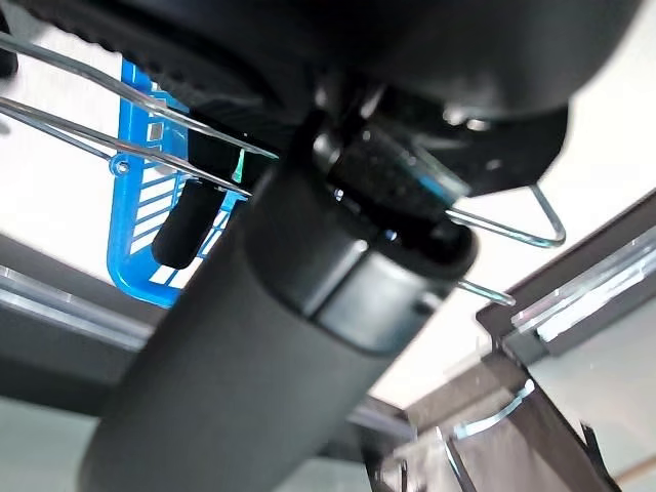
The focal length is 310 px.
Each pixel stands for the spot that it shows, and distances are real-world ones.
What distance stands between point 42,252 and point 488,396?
1.290m

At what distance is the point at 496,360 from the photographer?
1.128m

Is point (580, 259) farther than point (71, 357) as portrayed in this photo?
Yes

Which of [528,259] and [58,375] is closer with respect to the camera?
[58,375]

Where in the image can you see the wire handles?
(494, 226)

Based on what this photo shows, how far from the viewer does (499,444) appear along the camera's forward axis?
113.7 cm

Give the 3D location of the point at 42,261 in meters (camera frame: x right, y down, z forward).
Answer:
(-0.482, 0.002, 0.507)

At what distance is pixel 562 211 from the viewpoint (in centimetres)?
77.5

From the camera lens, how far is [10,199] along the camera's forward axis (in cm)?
44.7

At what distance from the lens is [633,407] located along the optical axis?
810 mm

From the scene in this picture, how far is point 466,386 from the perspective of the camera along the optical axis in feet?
3.767

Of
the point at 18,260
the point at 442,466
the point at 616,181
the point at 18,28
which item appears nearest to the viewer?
the point at 18,28

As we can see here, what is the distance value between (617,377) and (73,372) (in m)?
1.329

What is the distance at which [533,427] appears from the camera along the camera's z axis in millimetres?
1099

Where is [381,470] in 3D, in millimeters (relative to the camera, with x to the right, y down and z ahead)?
(212, 888, 1298)

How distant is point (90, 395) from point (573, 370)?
4.148 feet

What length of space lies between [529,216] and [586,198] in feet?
0.532

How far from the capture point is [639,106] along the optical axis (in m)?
0.628
